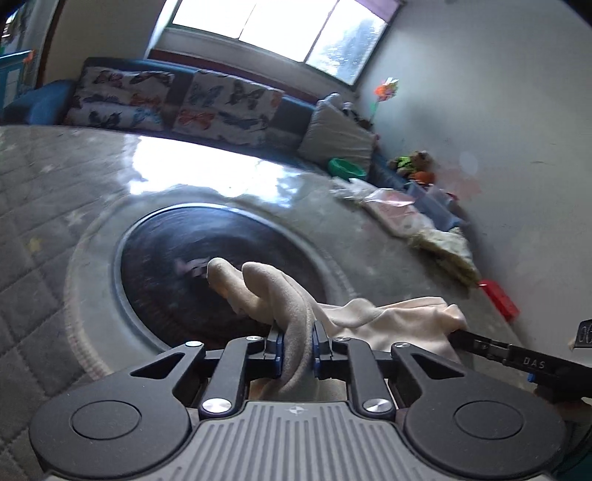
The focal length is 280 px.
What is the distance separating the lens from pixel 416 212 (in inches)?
20.98

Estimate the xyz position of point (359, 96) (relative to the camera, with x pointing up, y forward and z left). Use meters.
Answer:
(1.762, 2.550, -0.669)

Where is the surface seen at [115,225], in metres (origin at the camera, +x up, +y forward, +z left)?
(0.037, 0.249, 0.196)

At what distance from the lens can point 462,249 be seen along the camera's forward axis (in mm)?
597

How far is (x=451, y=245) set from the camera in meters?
0.599

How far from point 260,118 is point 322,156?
0.524m

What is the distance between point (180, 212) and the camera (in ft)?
1.039

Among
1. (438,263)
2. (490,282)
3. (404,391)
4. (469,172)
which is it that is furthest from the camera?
(469,172)

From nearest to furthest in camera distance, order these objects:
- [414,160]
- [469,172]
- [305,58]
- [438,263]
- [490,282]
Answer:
[438,263] < [490,282] < [469,172] < [414,160] < [305,58]

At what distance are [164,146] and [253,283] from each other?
0.413 metres

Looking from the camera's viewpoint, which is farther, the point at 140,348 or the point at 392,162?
the point at 392,162

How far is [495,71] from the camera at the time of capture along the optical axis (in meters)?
1.272

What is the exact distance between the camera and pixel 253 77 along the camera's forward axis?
1.875 metres

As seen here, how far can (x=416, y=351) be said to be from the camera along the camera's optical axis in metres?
0.087

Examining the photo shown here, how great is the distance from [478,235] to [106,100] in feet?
8.001

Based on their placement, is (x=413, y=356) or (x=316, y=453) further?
(x=413, y=356)

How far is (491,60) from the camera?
1.279 metres

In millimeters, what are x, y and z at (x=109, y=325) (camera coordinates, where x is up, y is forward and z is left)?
(-51, 171, 144)

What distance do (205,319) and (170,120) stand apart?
1647mm

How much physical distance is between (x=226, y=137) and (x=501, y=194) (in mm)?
1794

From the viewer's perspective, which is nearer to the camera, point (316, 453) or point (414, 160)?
point (316, 453)

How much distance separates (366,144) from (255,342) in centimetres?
220.8

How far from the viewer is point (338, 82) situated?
244.2 centimetres
